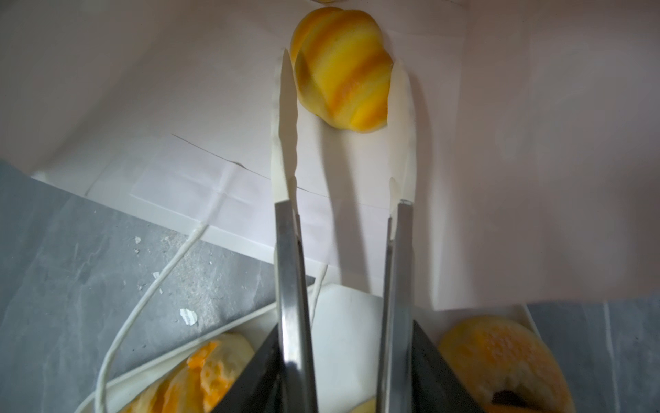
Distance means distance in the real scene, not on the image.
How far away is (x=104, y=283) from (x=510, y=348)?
273mm

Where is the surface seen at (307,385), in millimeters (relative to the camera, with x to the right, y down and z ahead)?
(-11, 53, 70)

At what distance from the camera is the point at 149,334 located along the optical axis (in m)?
0.158

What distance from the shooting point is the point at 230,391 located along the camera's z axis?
0.060 meters

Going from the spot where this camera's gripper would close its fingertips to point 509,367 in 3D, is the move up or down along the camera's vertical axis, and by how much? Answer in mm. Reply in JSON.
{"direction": "down", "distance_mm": 45}

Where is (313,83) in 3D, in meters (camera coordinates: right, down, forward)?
(-0.021, -0.073, 0.154)

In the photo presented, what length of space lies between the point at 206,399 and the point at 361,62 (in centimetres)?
20.0

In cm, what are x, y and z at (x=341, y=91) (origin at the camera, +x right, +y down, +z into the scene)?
(-0.2, -6.7, 15.2)

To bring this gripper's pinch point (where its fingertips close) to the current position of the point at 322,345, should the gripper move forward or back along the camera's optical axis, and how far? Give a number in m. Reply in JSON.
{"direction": "forward", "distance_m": 0.069}

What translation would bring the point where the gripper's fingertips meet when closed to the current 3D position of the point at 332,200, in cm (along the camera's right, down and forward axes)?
(-0.8, -5.0, 8.4)

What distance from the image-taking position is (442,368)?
72 mm

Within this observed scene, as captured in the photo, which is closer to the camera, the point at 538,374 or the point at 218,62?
the point at 538,374

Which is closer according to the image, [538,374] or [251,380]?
[251,380]

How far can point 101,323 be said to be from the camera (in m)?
0.156

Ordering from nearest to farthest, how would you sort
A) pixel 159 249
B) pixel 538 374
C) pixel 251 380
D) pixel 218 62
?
pixel 251 380
pixel 538 374
pixel 159 249
pixel 218 62

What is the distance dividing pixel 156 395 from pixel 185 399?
0.057 ft

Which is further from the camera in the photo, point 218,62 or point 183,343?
point 218,62

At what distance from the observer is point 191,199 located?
17.4 centimetres

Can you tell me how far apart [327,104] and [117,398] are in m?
0.222

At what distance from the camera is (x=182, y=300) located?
0.163 metres

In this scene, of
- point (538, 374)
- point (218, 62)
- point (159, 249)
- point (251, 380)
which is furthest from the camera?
point (218, 62)

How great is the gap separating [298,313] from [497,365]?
138 millimetres

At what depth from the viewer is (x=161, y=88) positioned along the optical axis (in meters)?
0.184

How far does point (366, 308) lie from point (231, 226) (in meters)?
0.116

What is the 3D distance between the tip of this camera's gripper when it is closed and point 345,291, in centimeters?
7.7

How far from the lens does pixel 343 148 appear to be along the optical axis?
0.604ft

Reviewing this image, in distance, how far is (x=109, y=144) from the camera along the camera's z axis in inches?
6.86
